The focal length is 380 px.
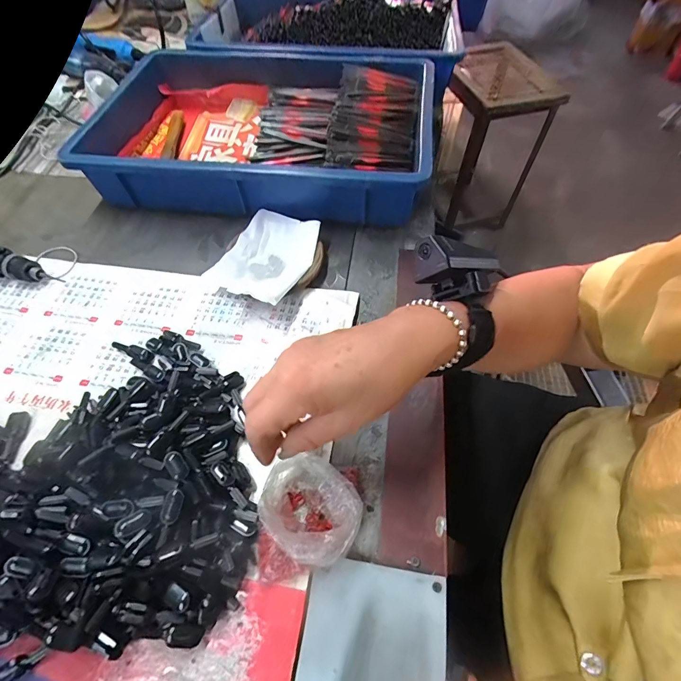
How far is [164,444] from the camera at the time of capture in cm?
30.0

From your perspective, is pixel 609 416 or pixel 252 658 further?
pixel 609 416

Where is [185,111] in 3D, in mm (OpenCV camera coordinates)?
(-262, -387, 636)

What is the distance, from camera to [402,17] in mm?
703

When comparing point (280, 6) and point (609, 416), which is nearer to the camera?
point (609, 416)

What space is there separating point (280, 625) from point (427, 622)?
10.0 centimetres

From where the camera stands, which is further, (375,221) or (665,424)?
(375,221)

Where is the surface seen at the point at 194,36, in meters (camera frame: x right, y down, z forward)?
(-0.237, -0.494, 0.611)

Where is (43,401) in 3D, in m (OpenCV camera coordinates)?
(-0.281, 0.058, 0.356)

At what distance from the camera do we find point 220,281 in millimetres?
422

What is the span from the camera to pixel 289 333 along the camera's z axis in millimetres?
387

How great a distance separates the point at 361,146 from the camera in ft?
1.449

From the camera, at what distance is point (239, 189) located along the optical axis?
0.437m

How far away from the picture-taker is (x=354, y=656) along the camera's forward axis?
0.804ft

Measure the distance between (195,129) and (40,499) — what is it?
55.6cm

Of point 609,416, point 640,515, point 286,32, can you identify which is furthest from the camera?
point 286,32

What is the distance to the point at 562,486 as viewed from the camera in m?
0.341

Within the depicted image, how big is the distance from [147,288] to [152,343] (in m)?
0.085

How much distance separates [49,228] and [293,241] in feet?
1.061

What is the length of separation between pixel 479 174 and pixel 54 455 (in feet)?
5.407

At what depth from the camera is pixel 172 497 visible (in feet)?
0.886

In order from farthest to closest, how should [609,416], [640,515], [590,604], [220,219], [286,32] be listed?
1. [286,32]
2. [220,219]
3. [609,416]
4. [590,604]
5. [640,515]

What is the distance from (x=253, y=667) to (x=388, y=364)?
0.221 metres
